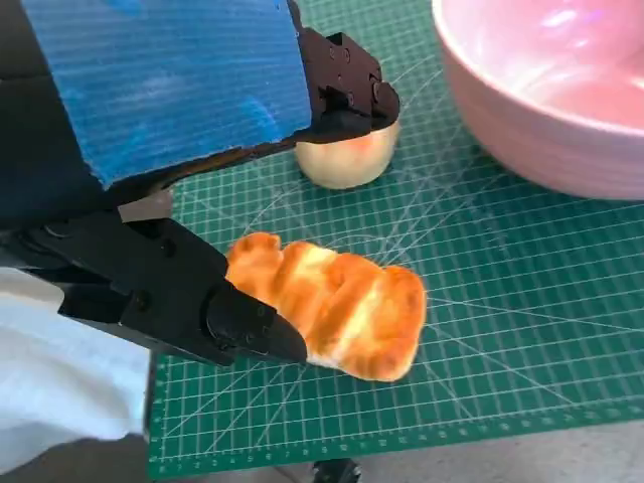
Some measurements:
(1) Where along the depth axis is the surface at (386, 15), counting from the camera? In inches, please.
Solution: 13.8
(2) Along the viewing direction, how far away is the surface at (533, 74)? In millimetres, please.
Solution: 276
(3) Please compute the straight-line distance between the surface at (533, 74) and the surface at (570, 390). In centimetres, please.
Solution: 21.2
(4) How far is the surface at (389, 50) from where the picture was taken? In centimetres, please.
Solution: 32.8
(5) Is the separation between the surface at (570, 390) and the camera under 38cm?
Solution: yes
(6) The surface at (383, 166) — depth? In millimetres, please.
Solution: 260
